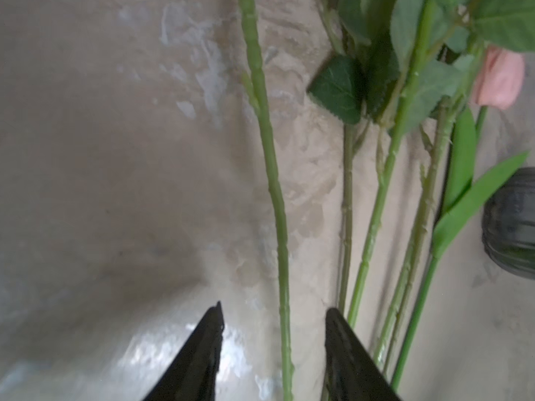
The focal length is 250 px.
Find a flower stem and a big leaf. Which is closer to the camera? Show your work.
Flower stem: pixel (248, 18), depth ≈ 10.6 cm
Big leaf: pixel (336, 89), depth ≈ 12.8 cm
Depths: 10.6 < 12.8
Closer to the camera: flower stem
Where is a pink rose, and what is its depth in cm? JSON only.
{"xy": [499, 80], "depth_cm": 18.1}
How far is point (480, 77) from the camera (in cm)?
18.9
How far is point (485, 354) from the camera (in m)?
0.288
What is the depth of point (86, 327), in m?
0.087
